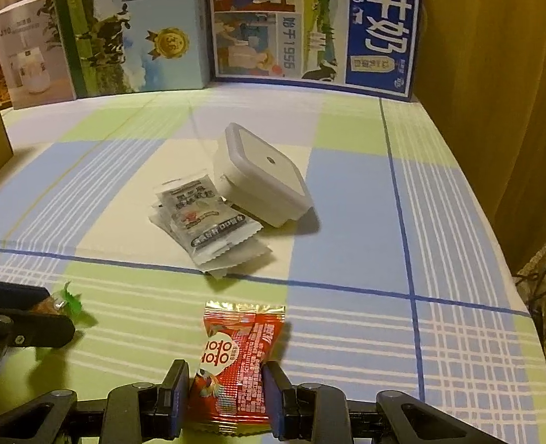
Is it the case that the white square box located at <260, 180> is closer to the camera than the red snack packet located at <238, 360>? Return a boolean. False
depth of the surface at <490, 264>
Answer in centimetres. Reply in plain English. The camera sees the surface at <490, 264> at a depth of 23.1 centimetres.
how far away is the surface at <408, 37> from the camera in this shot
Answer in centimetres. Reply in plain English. In camera coordinates, the surface at <408, 37> has a depth of 42.0 centimetres.
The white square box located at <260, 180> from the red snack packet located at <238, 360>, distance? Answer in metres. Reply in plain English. The distance of the white square box located at <260, 180> from the red snack packet located at <238, 360> is about 0.112 metres.
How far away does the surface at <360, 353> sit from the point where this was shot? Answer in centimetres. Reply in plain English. The surface at <360, 353> sits 17.6 centimetres from the camera.
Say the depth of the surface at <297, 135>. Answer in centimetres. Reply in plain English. The surface at <297, 135> sits 36.9 centimetres from the camera.
